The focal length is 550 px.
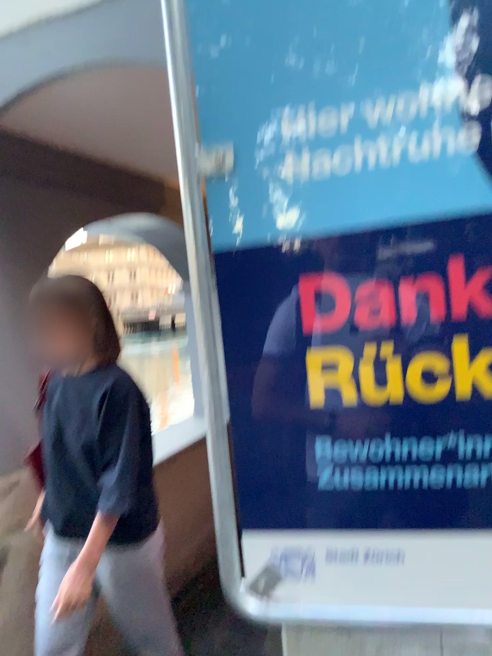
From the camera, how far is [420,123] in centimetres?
66

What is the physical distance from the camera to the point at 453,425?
68 centimetres

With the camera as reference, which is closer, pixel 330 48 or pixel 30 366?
pixel 330 48

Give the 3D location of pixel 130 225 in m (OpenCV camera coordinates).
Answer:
(-0.60, -0.50, 2.86)

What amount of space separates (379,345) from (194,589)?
2850mm

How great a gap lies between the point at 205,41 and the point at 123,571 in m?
1.45

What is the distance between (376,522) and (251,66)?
61 cm

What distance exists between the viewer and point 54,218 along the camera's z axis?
235 cm

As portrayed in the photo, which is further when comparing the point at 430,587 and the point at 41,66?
the point at 41,66

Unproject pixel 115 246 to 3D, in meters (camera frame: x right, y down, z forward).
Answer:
(-0.68, -0.39, 2.86)

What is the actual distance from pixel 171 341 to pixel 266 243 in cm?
311

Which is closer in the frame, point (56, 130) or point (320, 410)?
point (320, 410)

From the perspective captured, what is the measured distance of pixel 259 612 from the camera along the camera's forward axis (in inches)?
28.5

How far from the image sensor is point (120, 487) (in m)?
1.47

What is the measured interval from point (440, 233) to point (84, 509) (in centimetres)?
133

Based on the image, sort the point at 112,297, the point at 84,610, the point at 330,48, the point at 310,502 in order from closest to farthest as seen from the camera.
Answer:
the point at 330,48 < the point at 310,502 < the point at 84,610 < the point at 112,297

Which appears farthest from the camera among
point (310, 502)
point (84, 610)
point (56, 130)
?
point (56, 130)

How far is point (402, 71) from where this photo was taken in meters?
0.66

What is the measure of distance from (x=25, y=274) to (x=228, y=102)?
1693 millimetres

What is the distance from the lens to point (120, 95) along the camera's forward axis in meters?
1.66

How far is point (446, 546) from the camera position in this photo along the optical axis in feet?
2.24

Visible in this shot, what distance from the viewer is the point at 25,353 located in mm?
2146

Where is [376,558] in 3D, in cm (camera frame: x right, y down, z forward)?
(17, 31, 70)
